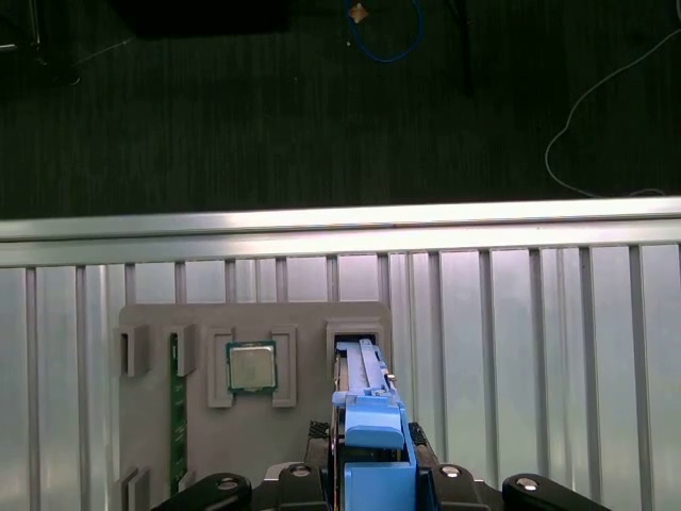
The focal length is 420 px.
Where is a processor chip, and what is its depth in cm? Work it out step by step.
Position in the image: (252, 367)
Endpoints: (250, 341), (253, 391)
Span in the image = √((253 − 250)² + (391 − 341)²) = 50 px
Physical span ≈ 3.7 cm
Distance from the camera = focal length × physical span / span in the image = 420 × 3.7 / 50 = 31.1 cm
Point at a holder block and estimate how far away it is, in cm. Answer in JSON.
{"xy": [150, 427], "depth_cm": 31.6}
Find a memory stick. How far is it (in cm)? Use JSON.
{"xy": [176, 416], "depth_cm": 30.0}
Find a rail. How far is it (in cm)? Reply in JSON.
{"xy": [367, 416], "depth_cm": 13.8}
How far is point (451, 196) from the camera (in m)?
1.160
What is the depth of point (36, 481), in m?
0.322
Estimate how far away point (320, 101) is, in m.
1.157
